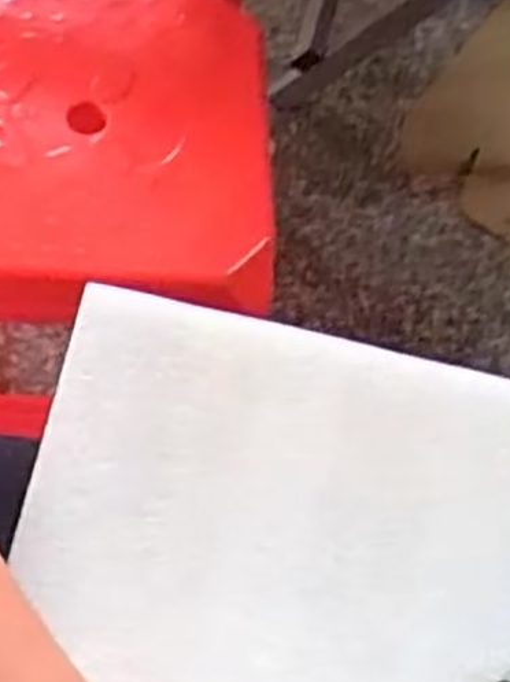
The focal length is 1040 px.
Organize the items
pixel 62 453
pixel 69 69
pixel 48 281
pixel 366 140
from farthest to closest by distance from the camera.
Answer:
1. pixel 366 140
2. pixel 69 69
3. pixel 48 281
4. pixel 62 453

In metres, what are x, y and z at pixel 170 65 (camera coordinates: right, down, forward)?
(-0.061, -0.196, 0.753)

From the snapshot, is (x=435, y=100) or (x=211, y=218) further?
(x=435, y=100)

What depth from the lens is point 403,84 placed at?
3.895 feet

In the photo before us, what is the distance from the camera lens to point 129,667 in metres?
0.309

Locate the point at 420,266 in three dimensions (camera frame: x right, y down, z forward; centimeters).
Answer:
(16.6, -7.4, 108.5)

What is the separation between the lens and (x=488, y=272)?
107.8 cm

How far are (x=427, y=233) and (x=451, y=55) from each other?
0.922 feet

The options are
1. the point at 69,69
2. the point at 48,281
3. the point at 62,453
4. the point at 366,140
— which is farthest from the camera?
the point at 366,140

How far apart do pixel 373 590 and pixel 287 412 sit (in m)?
0.063

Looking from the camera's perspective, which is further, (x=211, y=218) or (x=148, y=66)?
(x=148, y=66)

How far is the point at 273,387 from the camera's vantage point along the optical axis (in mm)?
341

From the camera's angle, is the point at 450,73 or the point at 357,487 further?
the point at 450,73

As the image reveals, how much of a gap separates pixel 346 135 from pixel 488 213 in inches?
6.65

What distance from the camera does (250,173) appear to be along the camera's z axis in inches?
27.66

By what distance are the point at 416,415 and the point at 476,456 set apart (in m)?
0.023

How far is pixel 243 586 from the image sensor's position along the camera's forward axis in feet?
1.060

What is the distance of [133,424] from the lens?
33.6cm

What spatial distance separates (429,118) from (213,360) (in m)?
0.914

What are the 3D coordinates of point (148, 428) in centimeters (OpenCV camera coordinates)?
(-3.5, 2.9, 33.6)

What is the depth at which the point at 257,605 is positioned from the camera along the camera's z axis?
322mm

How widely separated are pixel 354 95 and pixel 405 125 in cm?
6.6

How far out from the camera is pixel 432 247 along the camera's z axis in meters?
1.107
